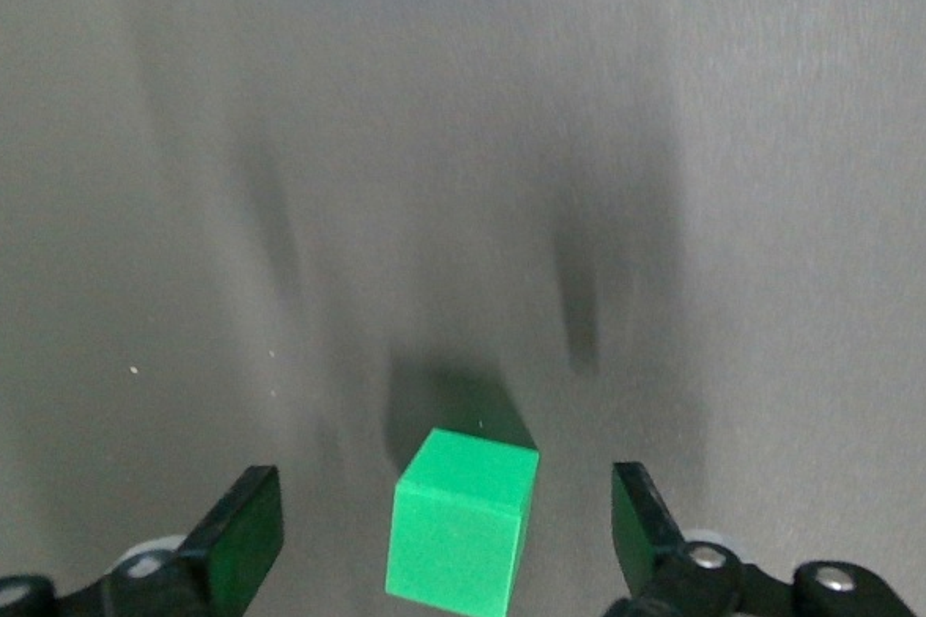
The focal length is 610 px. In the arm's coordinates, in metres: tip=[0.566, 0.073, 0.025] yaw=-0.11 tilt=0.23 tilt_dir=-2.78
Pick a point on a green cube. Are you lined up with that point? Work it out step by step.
Green cube: at (462, 526)
Where the gripper would land: (448, 508)
Gap right in the image ≈ 0.005 m
Gap up in the image ≈ -0.001 m
Image right, in the arm's axes = (cos(yaw), sin(yaw)) = (cos(-0.11), sin(-0.11)) = (0.994, -0.110)
Image up, in the arm's axes = (-sin(yaw), cos(yaw)) = (0.110, 0.994)
Move = gap right × image right + gap up × image up = 0.005 × (0.994, -0.110) + (-0.001) × (0.110, 0.994) = (0.005, -0.002) m
Goal = tip + move = (0.566, 0.073) + (0.005, -0.002) = (0.571, 0.071) m
Length of the move = √(0.005² + (-0.002)²) = 0.005 m
Lined up (within 0.02 m)? 0.005 < 0.02, so yes
